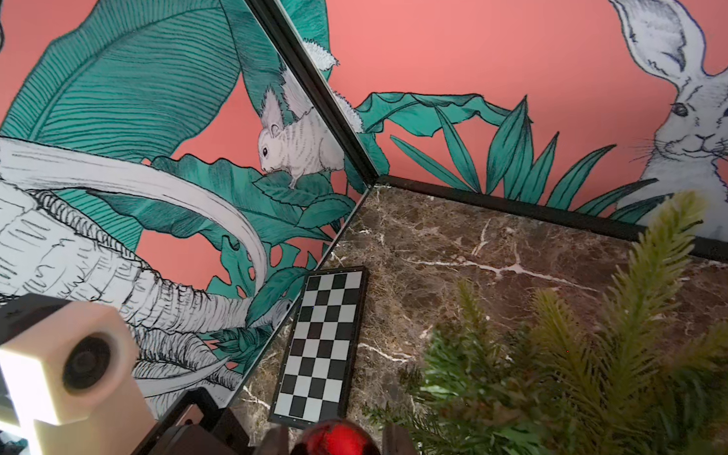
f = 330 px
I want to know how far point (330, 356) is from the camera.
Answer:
~22.1 inches
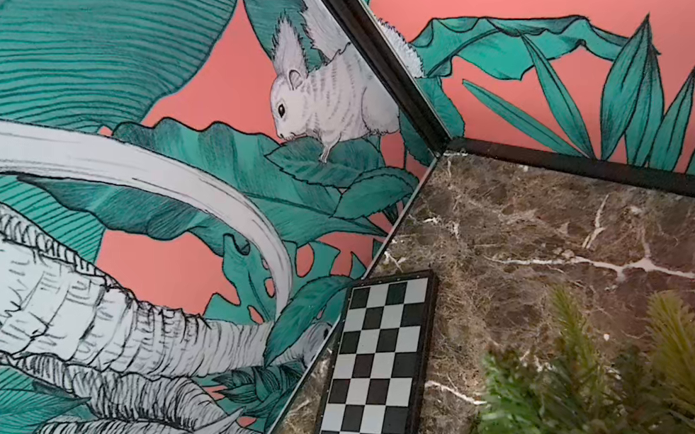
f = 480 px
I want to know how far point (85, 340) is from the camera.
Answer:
~22.6 inches
